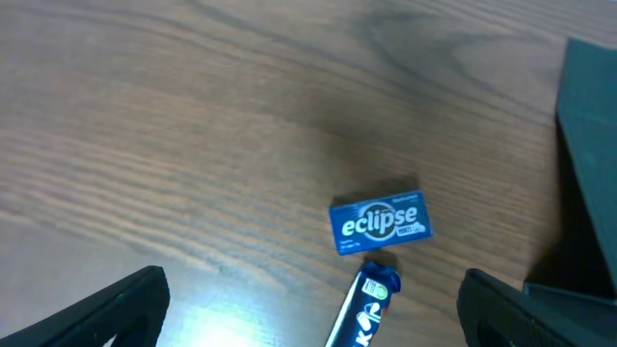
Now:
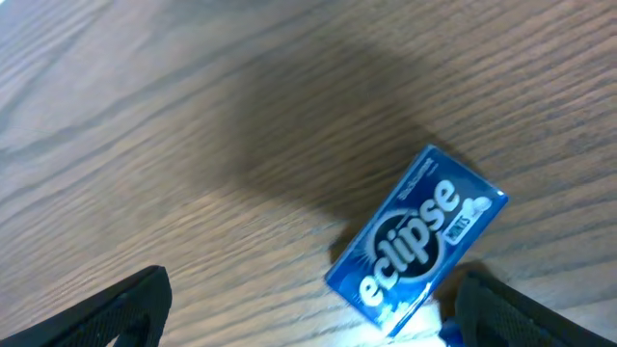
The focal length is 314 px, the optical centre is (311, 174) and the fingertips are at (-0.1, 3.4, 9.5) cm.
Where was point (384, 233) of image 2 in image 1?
[374, 209]
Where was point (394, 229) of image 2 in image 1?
[380, 210]
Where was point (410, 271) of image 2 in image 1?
[372, 232]
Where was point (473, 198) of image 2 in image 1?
[420, 223]
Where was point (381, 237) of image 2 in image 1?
[371, 209]
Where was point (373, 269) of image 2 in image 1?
[357, 220]
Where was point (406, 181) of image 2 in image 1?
[400, 196]
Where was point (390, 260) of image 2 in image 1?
[367, 222]
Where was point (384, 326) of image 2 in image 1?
[341, 247]
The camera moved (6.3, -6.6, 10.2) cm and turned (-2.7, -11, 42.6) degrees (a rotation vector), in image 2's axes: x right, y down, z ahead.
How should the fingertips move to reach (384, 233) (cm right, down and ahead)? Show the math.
Match in image 1: (374, 209)
Lens distortion: small
With the camera's turn undone = (374, 209) rotated by (2.7, 11, -42.6) degrees = (437, 120)
Shift in y = 120 - 233 = -113 px
Pixels from centre = 120 - 174 = -54 px
Depth = (focal length * move down - pixels from centre * move ahead) / shift = (314 * (-6.6) - (-54) * 10.2) / (-113) = (-2072.4 - (-550.8)) / (-113) = -1521.6 / (-113) = 13.5 cm
Right of the camera = (x - centre x) * depth / focal length = (384 - 311) * 13.5 / 314 = 3.1 cm
Down from the camera = (y - centre y) * depth / focal length = (233 - 174) * 13.5 / 314 = 2.5 cm
From the fingertips = (right, down, depth) - fingertips = (3.1, 2.5, 13.5) - (-0.1, 3.4, 9.5) = (3.2, -0.9, 4.0) cm
Would the fingertips close on that exact spot? no
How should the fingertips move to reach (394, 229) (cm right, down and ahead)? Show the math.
Match in image 1: (380, 210)
Lens distortion: small
With the camera's turn undone = (380, 210) rotated by (2.7, 11, -42.6) degrees = (443, 116)
Shift in y = 116 - 229 = -113 px
Pixels from centre = 116 - 174 = -58 px
Depth = (focal length * move down - pixels from centre * move ahead) / shift = (314 * (-6.6) - (-58) * 10.2) / (-113) = (-2072.4 - (-591.6)) / (-113) = -1480.8 / (-113) = 13.1 cm
Right of the camera = (x - centre x) * depth / focal length = (394 - 311) * 13.1 / 314 = 3.5 cm
Down from the camera = (y - centre y) * depth / focal length = (229 - 174) * 13.1 / 314 = 2.3 cm
From the fingertips = (right, down, depth) - fingertips = (3.5, 2.3, 13.1) - (-0.1, 3.4, 9.5) = (3.6, -1.1, 3.6) cm
Would the fingertips close on that exact spot? no
